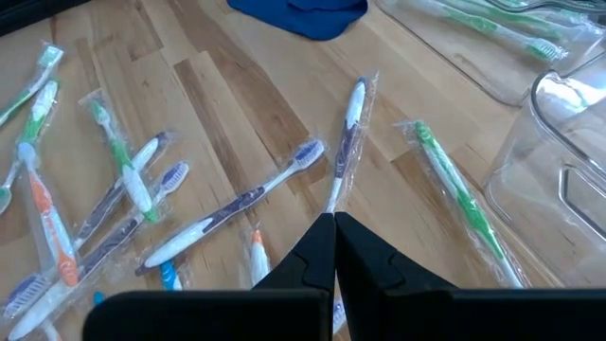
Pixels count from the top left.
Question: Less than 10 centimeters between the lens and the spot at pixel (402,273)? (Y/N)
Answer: Y

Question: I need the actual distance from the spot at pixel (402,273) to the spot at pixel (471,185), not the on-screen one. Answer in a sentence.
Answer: The direct distance between the spot at pixel (402,273) and the spot at pixel (471,185) works out to 22.0 centimeters.

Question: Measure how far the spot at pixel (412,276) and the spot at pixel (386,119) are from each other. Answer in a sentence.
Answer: The distance separating the spot at pixel (412,276) and the spot at pixel (386,119) is roughly 24.8 centimeters.

